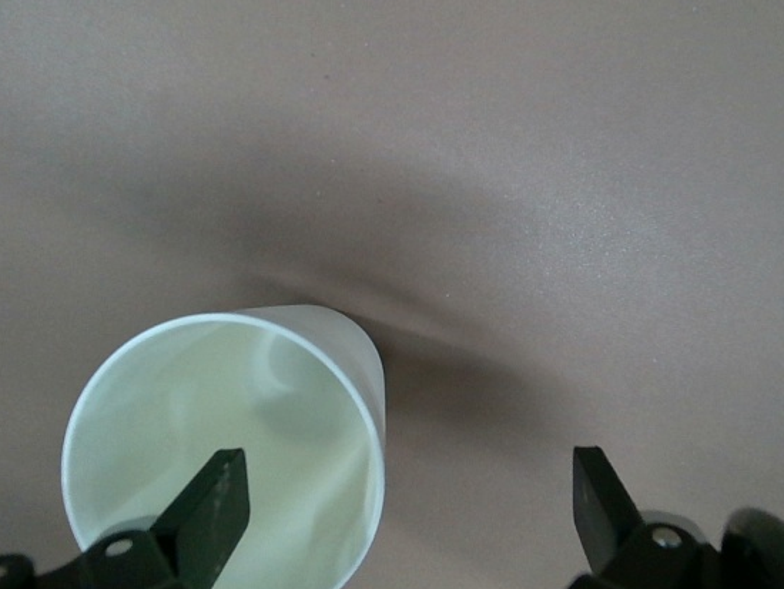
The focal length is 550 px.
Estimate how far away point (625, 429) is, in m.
0.202
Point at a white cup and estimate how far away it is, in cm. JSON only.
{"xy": [281, 382], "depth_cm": 20.3}
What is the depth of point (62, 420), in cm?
20.5
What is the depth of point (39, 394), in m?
0.204
